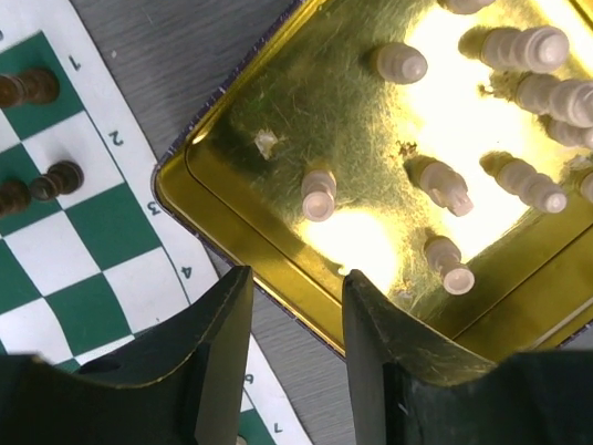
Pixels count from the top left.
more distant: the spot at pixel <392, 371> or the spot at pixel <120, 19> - the spot at pixel <120, 19>
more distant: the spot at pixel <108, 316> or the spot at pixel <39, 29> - the spot at pixel <108, 316>
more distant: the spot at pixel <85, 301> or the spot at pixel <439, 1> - the spot at pixel <85, 301>
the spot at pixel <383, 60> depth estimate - 19cm
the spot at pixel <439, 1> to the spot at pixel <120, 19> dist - 14cm
